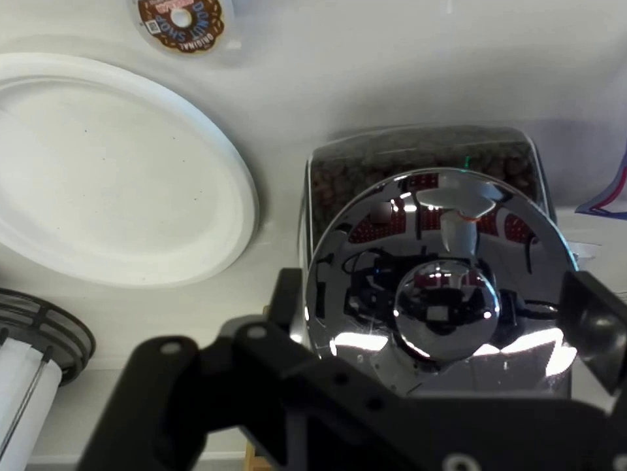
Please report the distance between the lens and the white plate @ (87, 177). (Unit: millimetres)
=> Around 372 mm.
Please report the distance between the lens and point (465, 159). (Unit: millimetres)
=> Around 258 mm.
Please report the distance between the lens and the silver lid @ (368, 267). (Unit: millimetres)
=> Around 226 mm.
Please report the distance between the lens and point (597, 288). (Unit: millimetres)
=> Around 136 mm.
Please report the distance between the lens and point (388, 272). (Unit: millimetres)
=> Around 225 mm.
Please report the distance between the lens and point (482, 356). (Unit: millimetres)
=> Around 215 mm.
